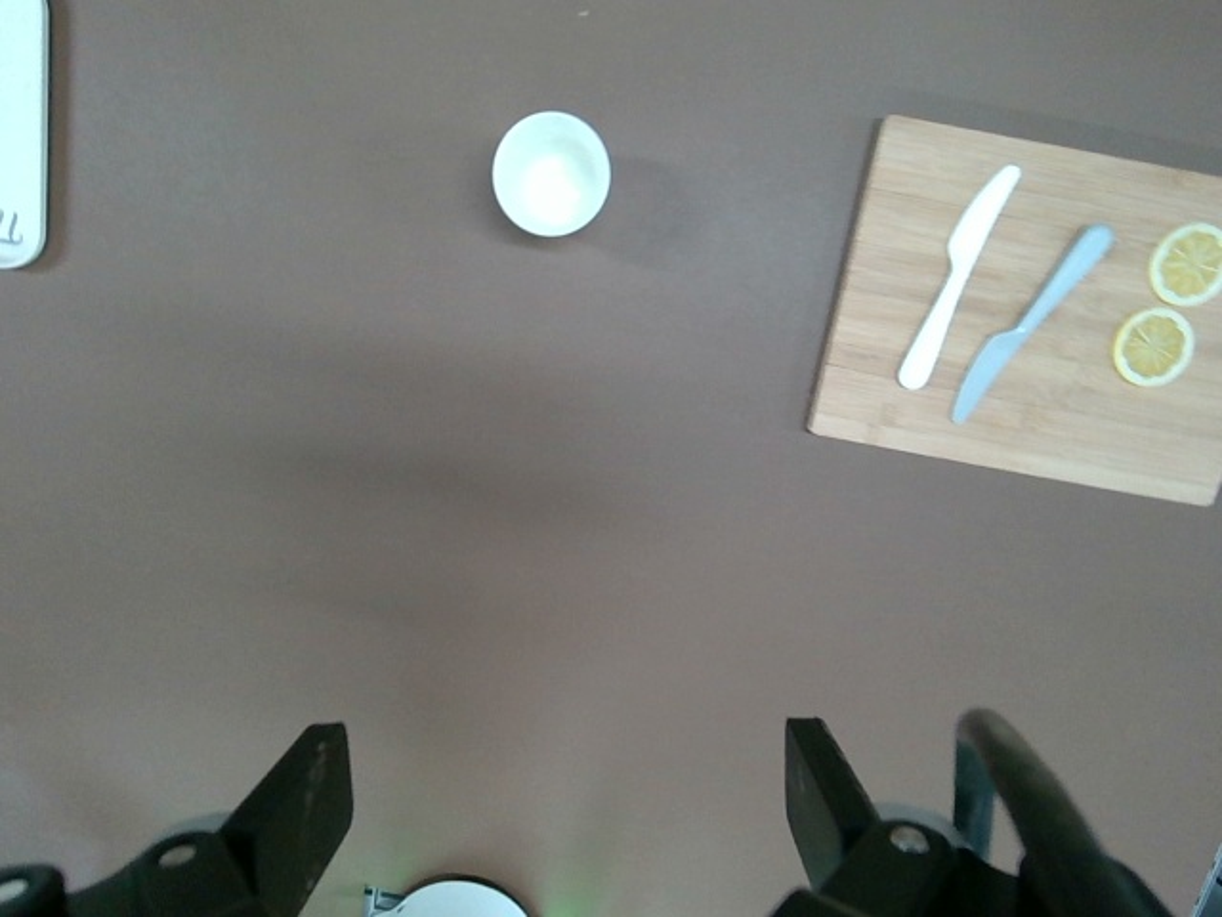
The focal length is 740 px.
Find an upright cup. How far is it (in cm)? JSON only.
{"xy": [550, 176], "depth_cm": 52.5}
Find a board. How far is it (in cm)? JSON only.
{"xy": [867, 306], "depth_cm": 55.6}
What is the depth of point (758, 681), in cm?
63.9
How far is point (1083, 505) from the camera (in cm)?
59.5
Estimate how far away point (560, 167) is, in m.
0.519
